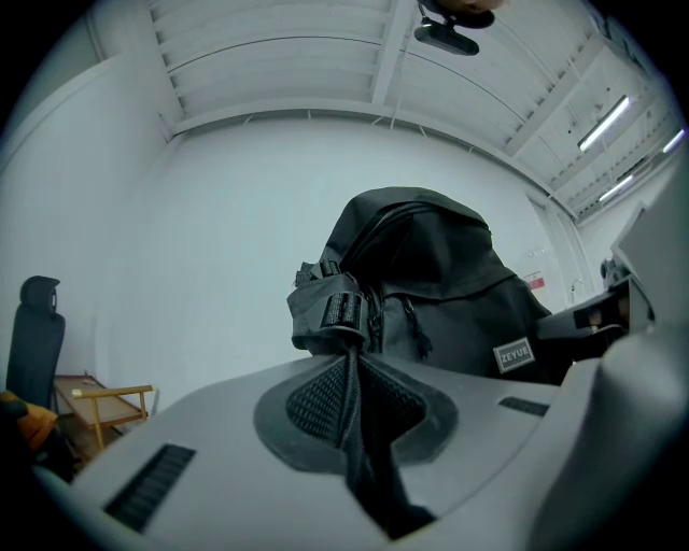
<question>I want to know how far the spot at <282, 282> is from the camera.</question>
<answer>62.5 cm</answer>
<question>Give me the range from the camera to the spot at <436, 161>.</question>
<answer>110.9 cm</answer>
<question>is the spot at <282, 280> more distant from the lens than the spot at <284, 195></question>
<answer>No</answer>
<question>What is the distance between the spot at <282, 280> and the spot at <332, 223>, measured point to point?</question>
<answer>35.0 cm</answer>
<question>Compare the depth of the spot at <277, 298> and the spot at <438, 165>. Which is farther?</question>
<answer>The spot at <438, 165></answer>
